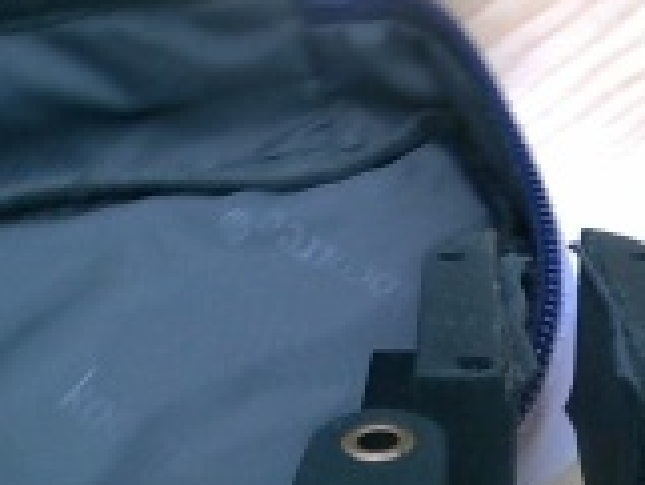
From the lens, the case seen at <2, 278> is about 20.0 cm away.
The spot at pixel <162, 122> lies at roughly 21.0 cm from the camera.
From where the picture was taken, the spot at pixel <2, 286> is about 19.8 cm away.
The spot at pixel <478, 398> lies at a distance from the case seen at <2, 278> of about 14.8 cm.
